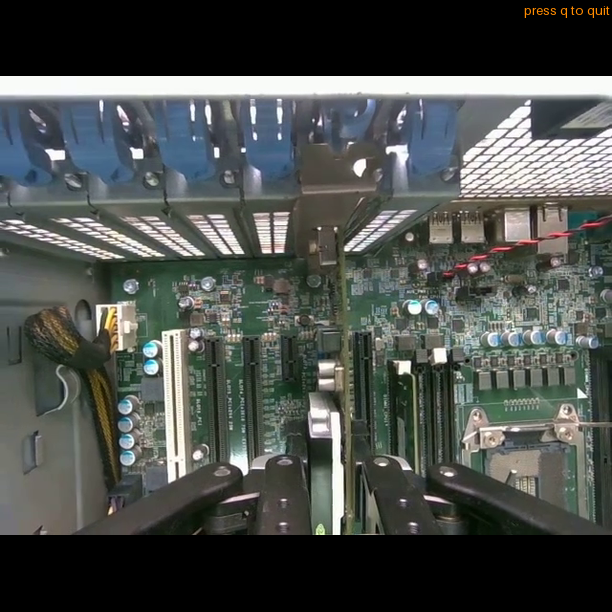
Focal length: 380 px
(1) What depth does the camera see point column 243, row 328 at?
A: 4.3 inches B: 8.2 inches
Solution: B
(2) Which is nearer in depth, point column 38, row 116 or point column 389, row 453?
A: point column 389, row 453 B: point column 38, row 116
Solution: B
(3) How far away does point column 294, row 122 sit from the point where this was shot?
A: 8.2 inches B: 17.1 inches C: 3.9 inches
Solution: C
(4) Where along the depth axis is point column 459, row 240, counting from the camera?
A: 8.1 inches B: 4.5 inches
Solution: A
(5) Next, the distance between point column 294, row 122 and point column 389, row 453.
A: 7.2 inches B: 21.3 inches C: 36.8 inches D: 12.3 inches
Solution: A
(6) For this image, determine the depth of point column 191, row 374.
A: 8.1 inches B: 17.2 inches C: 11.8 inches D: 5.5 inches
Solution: A
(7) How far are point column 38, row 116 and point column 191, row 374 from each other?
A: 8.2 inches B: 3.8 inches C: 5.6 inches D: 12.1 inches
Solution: C
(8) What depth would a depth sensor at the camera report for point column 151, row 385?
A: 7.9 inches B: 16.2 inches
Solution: A
